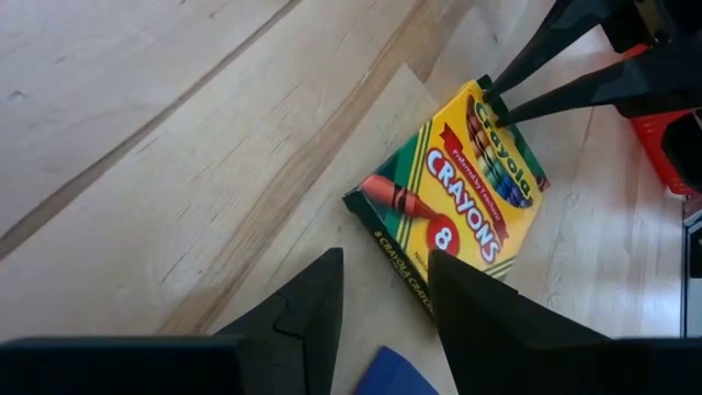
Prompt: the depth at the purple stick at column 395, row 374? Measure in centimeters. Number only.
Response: 11.5

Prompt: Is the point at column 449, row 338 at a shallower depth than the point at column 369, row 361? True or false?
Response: True

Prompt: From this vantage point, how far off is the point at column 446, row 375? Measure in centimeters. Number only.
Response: 13.4

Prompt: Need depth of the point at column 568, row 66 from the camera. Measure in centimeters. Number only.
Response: 25.3

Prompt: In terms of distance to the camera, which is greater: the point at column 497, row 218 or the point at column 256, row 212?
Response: point at column 497, row 218

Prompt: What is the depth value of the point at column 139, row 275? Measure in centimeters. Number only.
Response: 8.4

